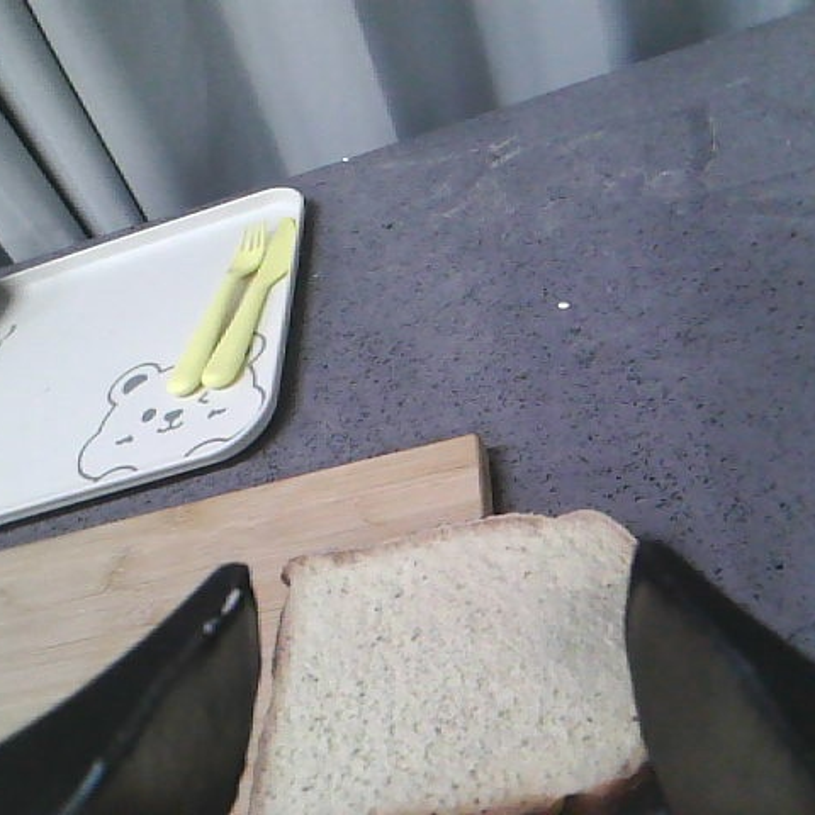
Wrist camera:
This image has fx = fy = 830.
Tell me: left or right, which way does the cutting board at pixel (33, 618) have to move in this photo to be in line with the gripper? right
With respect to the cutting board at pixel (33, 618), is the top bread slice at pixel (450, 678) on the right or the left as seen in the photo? right
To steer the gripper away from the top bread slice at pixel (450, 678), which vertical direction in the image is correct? up
